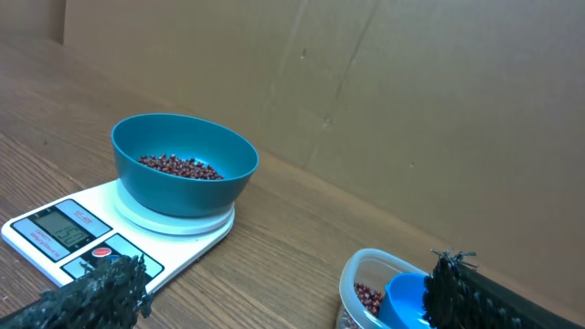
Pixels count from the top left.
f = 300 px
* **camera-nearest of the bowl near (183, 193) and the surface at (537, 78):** The bowl near (183, 193).
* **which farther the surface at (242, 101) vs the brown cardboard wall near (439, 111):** The surface at (242, 101).
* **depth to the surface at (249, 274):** 34 cm.
